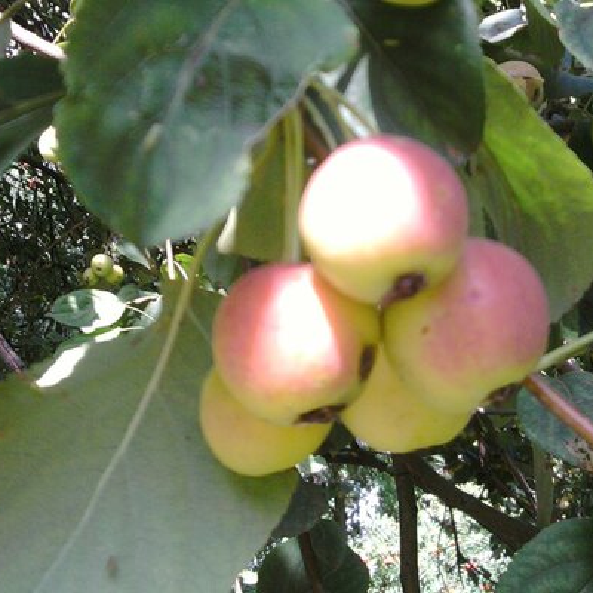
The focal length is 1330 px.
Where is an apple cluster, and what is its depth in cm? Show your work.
Position in the image: (369, 316)
Endpoints: (212, 449), (467, 233)
Size in pixels = √((467 − 212)² + (449 − 233)²) = 334 px
True size ≈ 4.6 cm
Distance = focal length × true size ÷ size in pixels = 1330 × 4.6 ÷ 334 = 18.3 cm
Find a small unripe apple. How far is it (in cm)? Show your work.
Position in the image: (470, 328)
Endpoints: (411, 386), (534, 269)
Size in pixels = √((534 − 411)² + (386 − 269)²) = 170 px
True size ≈ 2.3 cm
Distance = focal length × true size ÷ size in pixels = 1330 × 2.3 ÷ 170 = 18.0 cm
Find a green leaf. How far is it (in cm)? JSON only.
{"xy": [105, 476], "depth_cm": 22.1}
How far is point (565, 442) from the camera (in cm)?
32.1
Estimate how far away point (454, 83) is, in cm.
20.6
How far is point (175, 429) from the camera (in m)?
0.227
